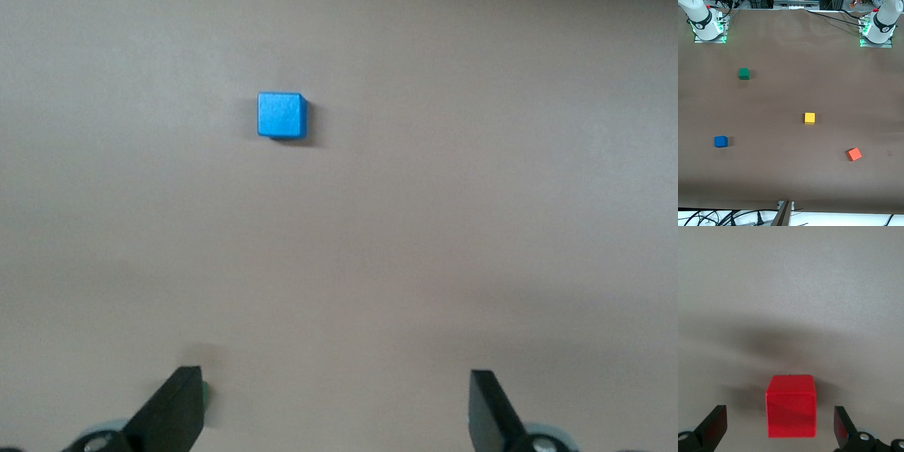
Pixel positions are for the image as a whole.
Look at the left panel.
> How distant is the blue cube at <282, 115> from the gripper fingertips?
40.3 cm
